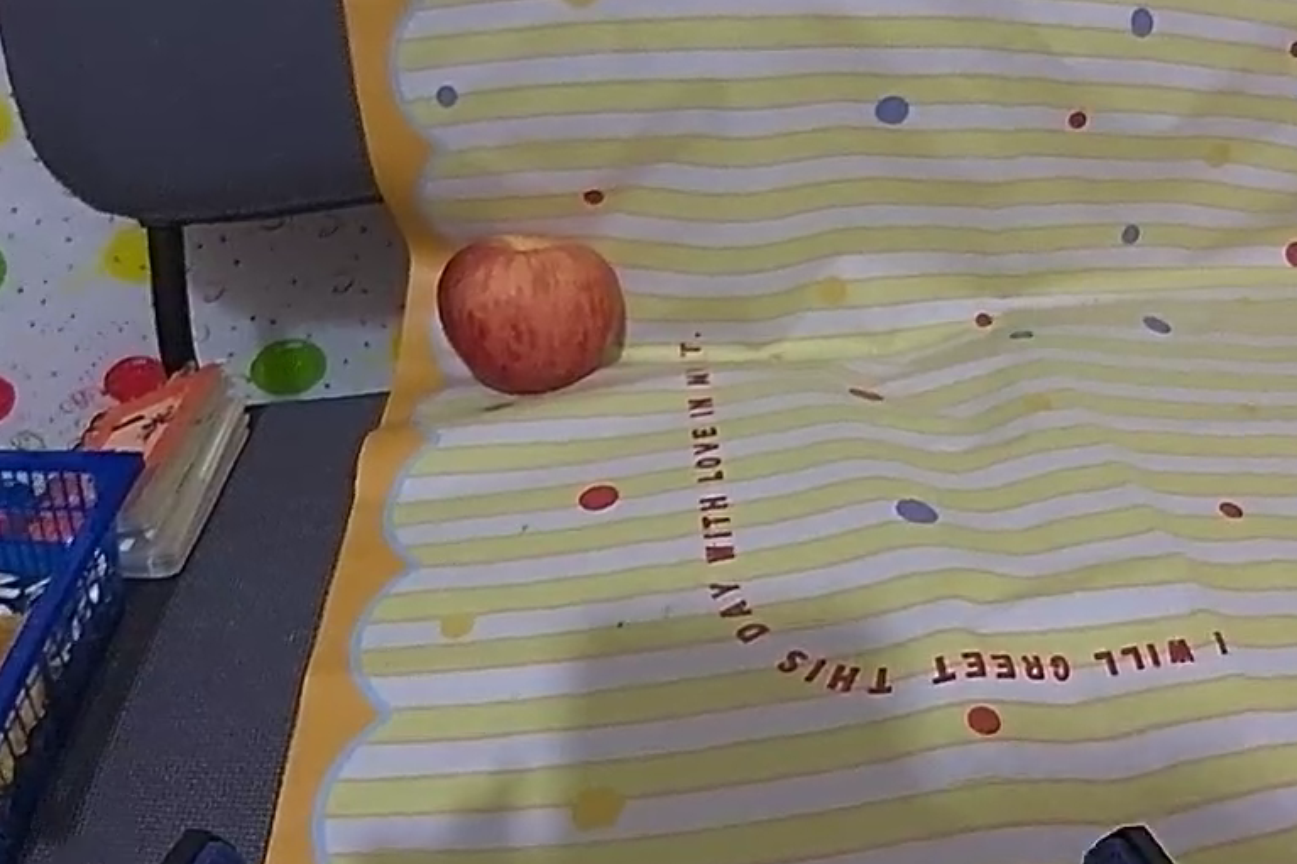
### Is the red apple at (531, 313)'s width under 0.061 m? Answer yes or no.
no

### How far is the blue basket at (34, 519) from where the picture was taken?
0.349 m

